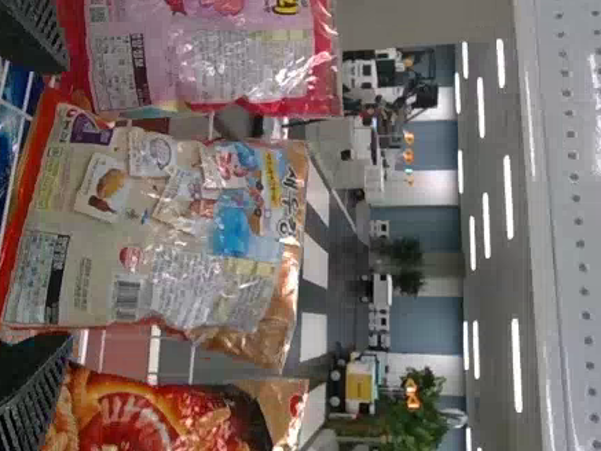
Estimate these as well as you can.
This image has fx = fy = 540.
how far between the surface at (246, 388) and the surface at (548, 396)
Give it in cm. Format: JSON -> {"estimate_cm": 19.7}
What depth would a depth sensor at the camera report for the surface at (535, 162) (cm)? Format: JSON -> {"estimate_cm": 39.2}
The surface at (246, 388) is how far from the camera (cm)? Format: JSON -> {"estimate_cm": 36.6}
